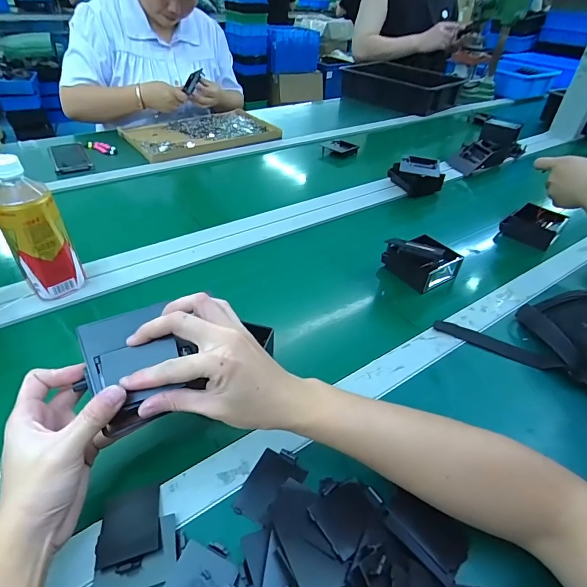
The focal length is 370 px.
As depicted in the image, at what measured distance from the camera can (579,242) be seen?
26.63 inches

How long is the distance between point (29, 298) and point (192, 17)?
105.5 centimetres

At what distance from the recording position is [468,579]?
293 millimetres

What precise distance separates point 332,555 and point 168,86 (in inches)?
44.79

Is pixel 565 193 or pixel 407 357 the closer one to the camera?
pixel 407 357

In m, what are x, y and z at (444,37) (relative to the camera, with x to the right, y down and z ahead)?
(0.634, -1.073, 1.567)

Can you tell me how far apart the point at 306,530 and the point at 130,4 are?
1.32 meters

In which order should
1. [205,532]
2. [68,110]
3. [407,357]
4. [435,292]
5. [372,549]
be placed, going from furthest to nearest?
[68,110]
[435,292]
[407,357]
[205,532]
[372,549]

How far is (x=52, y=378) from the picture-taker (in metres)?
0.30

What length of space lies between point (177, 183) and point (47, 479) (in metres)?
1.19

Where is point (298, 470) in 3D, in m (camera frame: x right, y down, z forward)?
(0.004, 0.166, 0.351)

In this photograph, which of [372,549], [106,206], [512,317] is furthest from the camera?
[106,206]

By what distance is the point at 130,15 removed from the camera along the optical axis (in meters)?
1.04

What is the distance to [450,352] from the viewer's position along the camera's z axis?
457 millimetres

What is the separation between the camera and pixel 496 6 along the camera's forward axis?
55.17 inches

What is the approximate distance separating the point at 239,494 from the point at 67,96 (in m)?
1.18

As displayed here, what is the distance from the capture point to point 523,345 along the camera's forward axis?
47.9cm

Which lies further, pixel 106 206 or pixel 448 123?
pixel 448 123

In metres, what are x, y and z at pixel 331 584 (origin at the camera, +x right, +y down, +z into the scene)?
(0.027, 0.206, 0.264)

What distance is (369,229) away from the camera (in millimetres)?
757

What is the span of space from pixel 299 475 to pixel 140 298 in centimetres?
38.2

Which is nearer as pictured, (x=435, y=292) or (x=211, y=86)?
(x=435, y=292)

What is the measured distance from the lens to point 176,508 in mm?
318
